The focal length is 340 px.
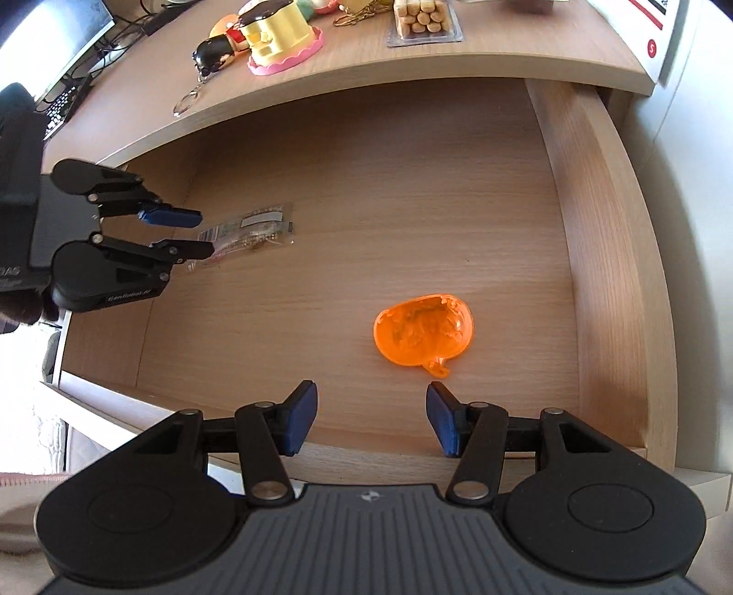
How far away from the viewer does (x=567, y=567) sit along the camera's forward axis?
1.31 inches

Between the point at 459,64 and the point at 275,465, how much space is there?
0.687 feet

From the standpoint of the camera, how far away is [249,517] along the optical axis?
48mm

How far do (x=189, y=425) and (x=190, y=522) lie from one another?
0.122 feet

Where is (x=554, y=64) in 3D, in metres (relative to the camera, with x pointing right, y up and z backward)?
(0.106, 0.141, -0.140)

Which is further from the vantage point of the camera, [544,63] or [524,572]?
[544,63]

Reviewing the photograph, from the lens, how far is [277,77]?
184mm

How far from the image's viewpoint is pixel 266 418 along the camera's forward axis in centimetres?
9.3

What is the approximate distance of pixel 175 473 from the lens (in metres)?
0.05

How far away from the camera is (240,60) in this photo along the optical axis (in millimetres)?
211

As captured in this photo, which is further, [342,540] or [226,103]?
[226,103]

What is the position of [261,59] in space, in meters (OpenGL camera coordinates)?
(-0.074, 0.167, -0.178)

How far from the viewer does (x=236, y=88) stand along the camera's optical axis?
0.636 ft

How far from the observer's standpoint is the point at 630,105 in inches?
5.89

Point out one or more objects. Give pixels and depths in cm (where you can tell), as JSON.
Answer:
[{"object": "key ring", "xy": [185, 103]}, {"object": "doll keychain", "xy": [215, 57], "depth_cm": 19.7}, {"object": "orange translucent plastic shell", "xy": [423, 331]}, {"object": "packet", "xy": [257, 228]}, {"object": "wooden drawer", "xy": [595, 238]}, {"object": "monitor", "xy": [68, 46]}]

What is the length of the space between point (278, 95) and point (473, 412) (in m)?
0.22

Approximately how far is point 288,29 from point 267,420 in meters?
0.23

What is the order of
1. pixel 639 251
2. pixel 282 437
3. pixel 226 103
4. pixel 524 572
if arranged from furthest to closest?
1. pixel 226 103
2. pixel 639 251
3. pixel 282 437
4. pixel 524 572
